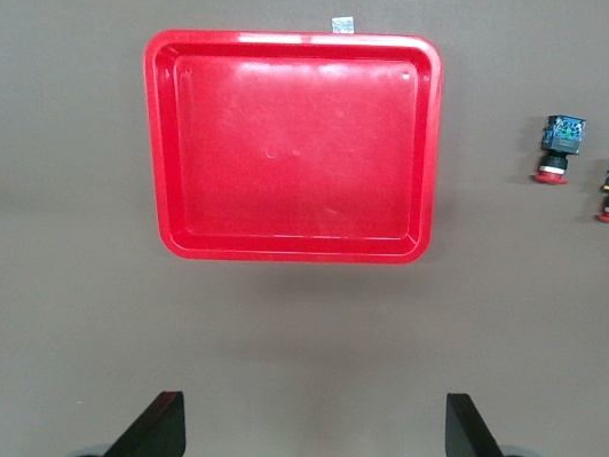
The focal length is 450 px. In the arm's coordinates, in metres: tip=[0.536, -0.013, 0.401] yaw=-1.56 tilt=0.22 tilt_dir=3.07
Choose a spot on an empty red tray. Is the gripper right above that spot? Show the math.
Empty red tray: pixel (293, 144)
Spot straight below the gripper: (341, 187)
Offset right in the picture: about -0.056 m
Offset up in the picture: about 0.053 m
Picture right, in the arm's axes = (cos(yaw), sin(yaw)) = (cos(-1.56), sin(-1.56)) = (0.011, -1.000)
Picture up, in the arm's axes = (-sin(yaw), cos(yaw)) = (1.000, 0.011)
Move = offset right * picture right + offset up * picture up = -0.056 * (0.011, -1.000) + 0.053 * (1.000, 0.011) = (0.052, 0.057) m
Goal = tip + move = (0.536, -0.013) + (0.052, 0.057) = (0.588, 0.044) m
Distance to move = sqrt(0.052^2 + 0.057^2) = 0.077 m
Lined up (within 0.02 m)? 0.077 >= 0.02, so no
